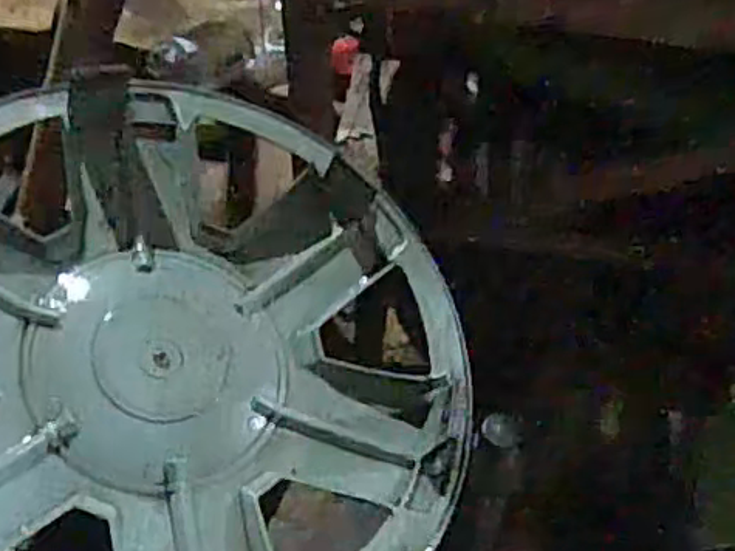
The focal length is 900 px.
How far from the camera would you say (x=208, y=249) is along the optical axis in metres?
0.545

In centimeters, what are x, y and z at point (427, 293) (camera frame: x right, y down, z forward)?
(3.5, 1.1, 54.5)

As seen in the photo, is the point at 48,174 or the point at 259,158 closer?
the point at 48,174

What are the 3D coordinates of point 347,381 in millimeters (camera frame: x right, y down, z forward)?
(-13, 63, 528)

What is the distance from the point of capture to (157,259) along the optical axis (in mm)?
531

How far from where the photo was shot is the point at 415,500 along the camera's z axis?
49.5 centimetres

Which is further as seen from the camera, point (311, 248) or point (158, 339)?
point (311, 248)

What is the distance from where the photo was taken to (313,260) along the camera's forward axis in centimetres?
55.8

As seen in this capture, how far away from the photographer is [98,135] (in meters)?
0.537

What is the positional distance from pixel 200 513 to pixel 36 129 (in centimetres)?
23.9

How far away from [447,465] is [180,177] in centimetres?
23.6

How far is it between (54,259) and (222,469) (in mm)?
154

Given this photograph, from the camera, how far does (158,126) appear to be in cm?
55.8

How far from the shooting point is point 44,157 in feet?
1.699

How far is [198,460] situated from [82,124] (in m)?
0.210

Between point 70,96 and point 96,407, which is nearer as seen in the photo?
point 96,407

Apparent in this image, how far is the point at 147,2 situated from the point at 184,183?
95.4 centimetres

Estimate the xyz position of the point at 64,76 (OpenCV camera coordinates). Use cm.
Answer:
(-18.0, -11.7, 53.2)

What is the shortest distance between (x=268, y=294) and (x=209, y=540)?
0.500 feet

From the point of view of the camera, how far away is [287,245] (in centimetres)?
55.9

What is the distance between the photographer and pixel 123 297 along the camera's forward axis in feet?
1.681
